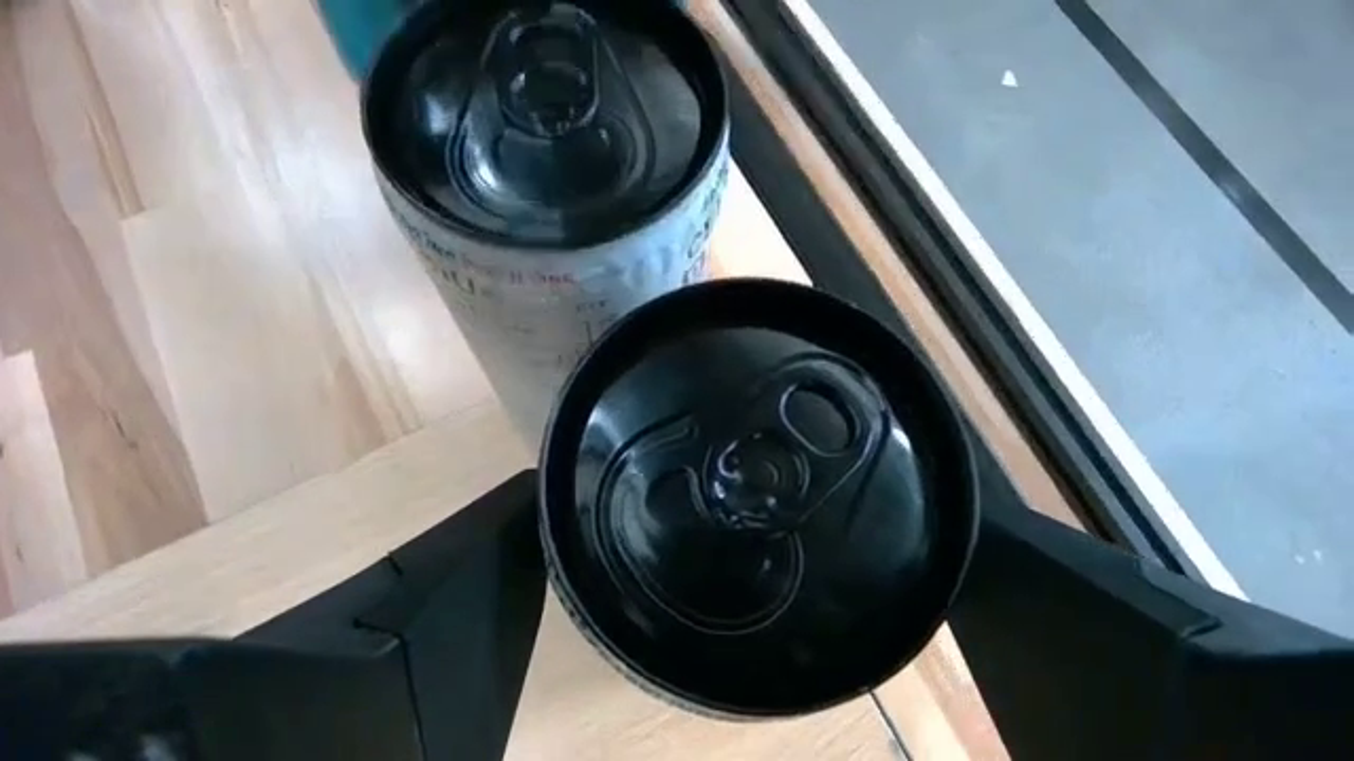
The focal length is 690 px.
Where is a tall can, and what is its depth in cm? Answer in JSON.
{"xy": [546, 104], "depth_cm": 10.5}
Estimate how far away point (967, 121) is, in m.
1.438
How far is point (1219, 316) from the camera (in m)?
1.319
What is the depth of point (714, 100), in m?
0.109
